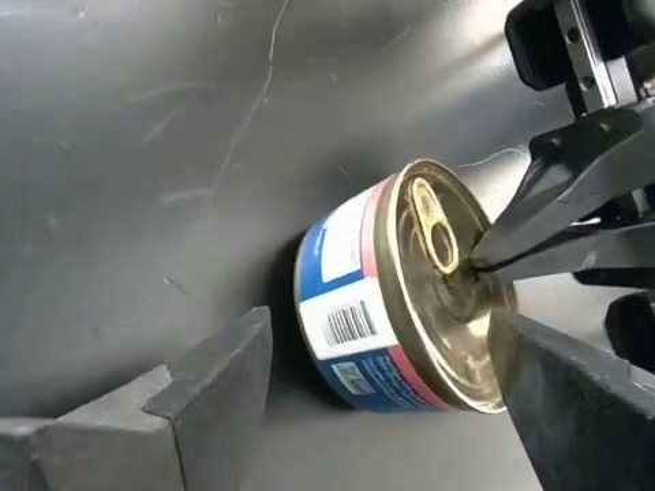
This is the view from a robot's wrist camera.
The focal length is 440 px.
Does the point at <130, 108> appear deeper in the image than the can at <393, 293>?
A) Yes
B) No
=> A) Yes
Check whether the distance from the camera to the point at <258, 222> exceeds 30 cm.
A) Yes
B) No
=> B) No
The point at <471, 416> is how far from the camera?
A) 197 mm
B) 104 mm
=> A) 197 mm
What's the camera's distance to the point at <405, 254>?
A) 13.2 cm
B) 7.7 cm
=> A) 13.2 cm
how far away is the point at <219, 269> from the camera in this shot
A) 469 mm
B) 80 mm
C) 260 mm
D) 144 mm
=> D) 144 mm
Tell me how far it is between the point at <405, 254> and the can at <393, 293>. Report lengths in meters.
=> 0.016 m
